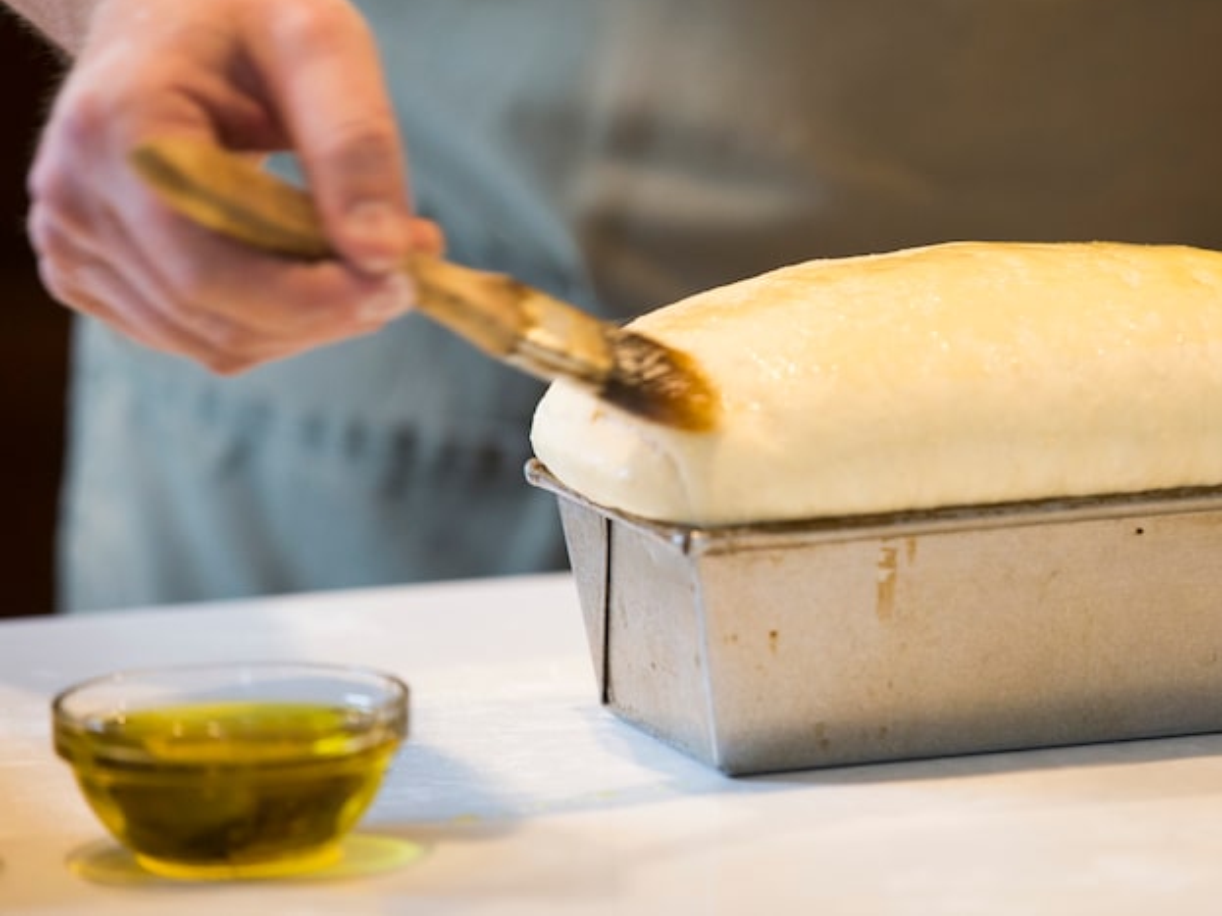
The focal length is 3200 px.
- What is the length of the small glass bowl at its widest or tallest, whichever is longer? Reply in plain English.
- Physically, the small glass bowl is about 7 cm in length.
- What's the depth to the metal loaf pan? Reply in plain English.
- From the viewpoint of this photo, the metal loaf pan is 82 cm away.
